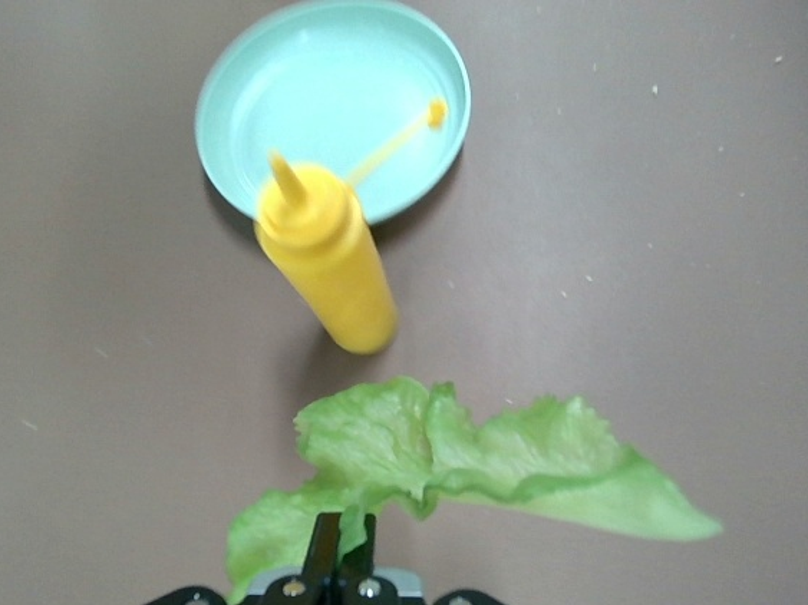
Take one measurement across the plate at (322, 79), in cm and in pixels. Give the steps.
Actual size ≈ 19.8 cm
Edges: (197, 107), (468, 114)
Apparent size = √((468 - 197)² + (114 - 107)²) = 271 px
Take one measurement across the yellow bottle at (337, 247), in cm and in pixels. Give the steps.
Actual size ≈ 4.3 cm
Edges: (279, 269), (371, 235)
Apparent size = √((371 - 279)² + (269 - 235)²) = 98 px
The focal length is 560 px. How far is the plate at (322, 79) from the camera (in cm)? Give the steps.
Distance from the camera = focal length × actual size / apparent size = 560 × 19.8 / 271 = 40.9 cm
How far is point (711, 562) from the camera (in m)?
0.31
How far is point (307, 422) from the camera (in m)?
0.20
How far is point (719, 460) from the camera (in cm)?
32.0
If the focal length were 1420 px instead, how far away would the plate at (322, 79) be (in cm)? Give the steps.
Distance from the camera = focal length × actual size / apparent size = 1420 × 19.8 / 271 = 103.7 cm
